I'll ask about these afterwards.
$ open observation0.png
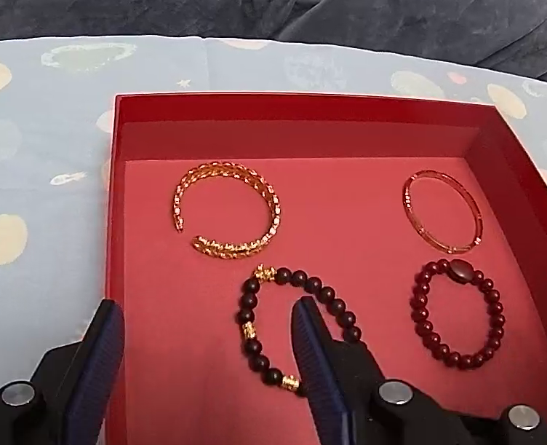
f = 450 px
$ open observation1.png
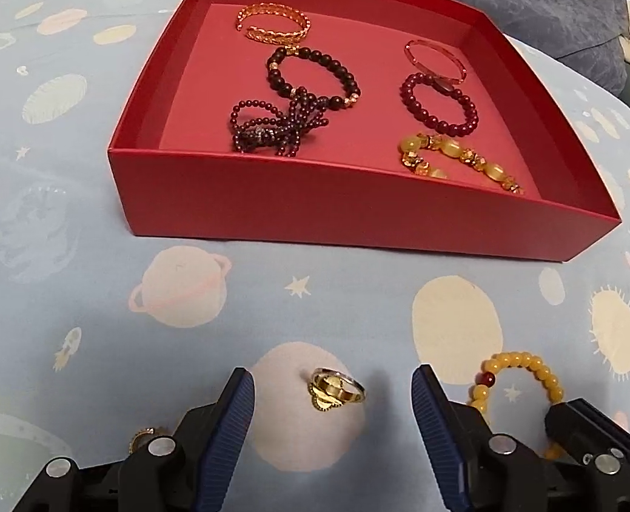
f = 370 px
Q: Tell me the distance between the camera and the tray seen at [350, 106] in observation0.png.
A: 24.6 centimeters.
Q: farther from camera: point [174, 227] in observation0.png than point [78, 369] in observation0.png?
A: Yes.
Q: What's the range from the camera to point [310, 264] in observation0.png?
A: 22.9 centimeters.
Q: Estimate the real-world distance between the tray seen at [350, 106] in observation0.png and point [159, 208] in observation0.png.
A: 12.0 centimeters.
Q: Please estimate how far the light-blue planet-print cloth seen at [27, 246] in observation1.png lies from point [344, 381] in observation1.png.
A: 15.0 centimeters.
